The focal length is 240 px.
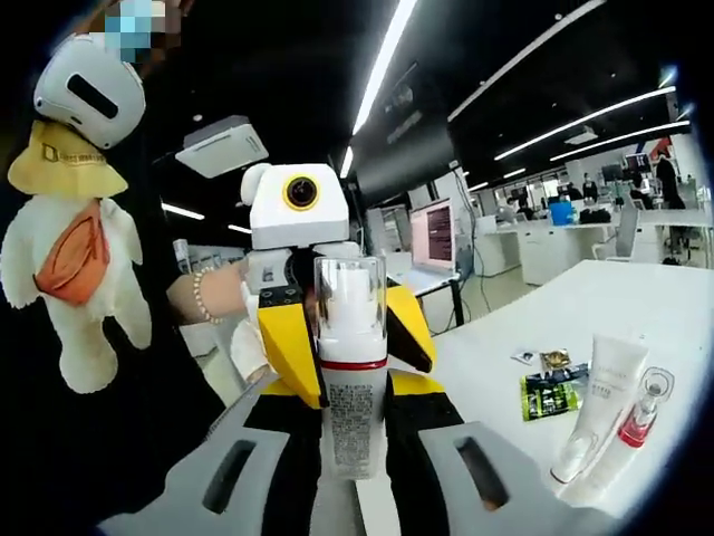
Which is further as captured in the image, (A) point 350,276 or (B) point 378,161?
(B) point 378,161

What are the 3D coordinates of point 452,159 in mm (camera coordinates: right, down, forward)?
(246, -273, 506)

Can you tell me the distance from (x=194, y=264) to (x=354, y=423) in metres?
5.734

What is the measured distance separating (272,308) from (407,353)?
0.062 metres

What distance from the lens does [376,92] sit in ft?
6.355

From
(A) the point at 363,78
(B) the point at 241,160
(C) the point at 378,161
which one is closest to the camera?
(C) the point at 378,161

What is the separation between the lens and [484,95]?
231.6 cm

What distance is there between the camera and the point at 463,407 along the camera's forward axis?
0.317 meters

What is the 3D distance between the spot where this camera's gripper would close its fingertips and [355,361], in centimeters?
5.0

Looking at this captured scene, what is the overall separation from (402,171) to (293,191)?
2.111 ft

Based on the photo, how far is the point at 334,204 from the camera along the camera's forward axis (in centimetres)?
17.6

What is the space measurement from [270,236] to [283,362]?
10.8cm

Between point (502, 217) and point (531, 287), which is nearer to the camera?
point (531, 287)

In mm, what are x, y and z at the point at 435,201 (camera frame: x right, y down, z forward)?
(279, -228, 747)

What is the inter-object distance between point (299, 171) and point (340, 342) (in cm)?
13.1

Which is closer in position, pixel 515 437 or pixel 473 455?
pixel 473 455

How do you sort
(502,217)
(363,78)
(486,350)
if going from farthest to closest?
(502,217), (363,78), (486,350)

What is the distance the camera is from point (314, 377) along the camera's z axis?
7.4 centimetres

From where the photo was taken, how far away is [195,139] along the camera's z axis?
1876 millimetres

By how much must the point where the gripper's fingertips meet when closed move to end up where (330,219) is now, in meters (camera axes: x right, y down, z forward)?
(-0.029, -0.093, 0.049)

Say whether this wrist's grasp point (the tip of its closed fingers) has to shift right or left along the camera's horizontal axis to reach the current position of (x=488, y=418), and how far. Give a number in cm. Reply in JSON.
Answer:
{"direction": "right", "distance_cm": 19.8}

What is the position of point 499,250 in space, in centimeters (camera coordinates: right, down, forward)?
(228.5, -28.2, 319.7)

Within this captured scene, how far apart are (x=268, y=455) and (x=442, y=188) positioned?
15.252 feet

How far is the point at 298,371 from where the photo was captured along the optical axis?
7.5cm

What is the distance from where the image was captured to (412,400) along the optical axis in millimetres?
76

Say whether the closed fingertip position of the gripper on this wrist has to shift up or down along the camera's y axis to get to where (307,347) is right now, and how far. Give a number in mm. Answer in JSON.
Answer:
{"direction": "up", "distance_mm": 25}

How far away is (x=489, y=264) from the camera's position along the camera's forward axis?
3303mm
